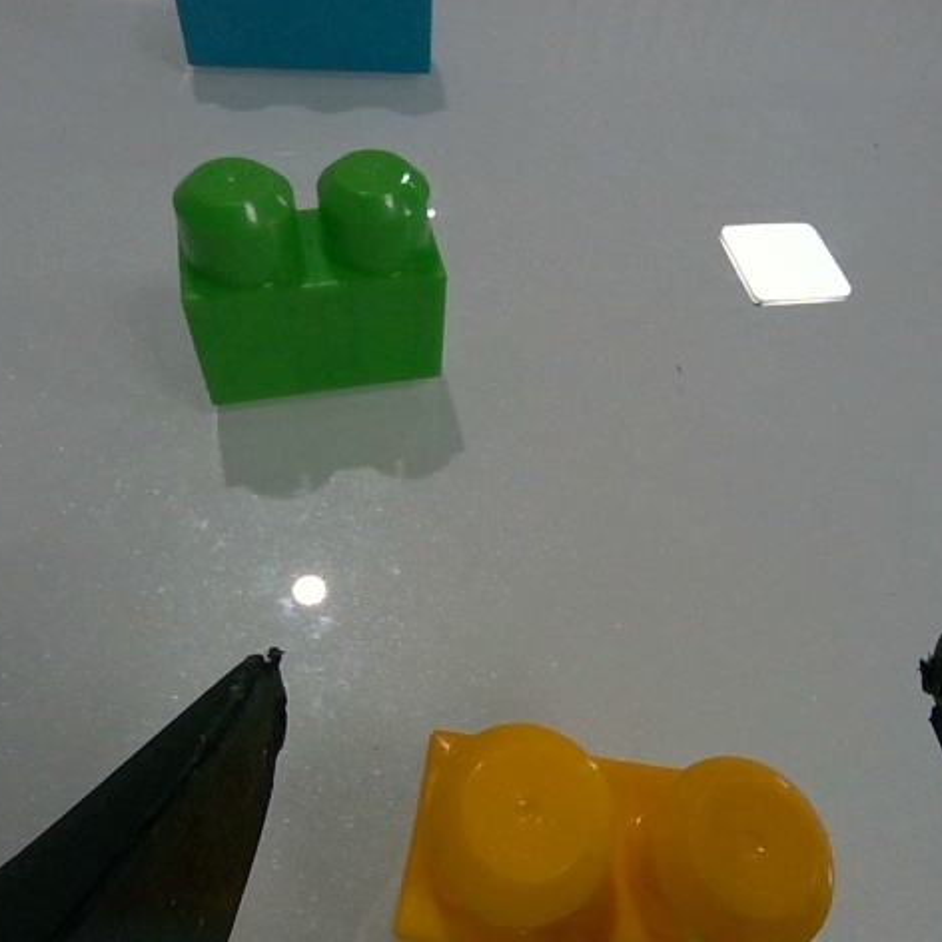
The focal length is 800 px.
**Question:** In the left-right direction, how far is the small orange-yellow two-stud plastic brick at (615, 845) from the fingers (mm)? Just the number. Use signs: + is right.
**Answer:** 6

